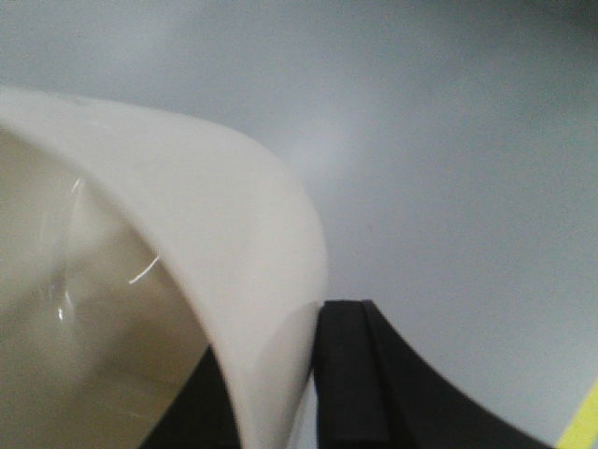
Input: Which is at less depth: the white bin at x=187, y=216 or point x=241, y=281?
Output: Point x=241, y=281.
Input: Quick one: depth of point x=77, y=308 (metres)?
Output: 0.178 m.
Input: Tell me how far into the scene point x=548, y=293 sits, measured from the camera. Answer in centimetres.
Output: 109.7 cm.
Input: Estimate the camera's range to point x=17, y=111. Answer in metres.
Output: 0.172 m.
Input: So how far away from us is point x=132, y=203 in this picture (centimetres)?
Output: 18.2 cm.
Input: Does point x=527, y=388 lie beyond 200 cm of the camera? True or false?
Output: False.
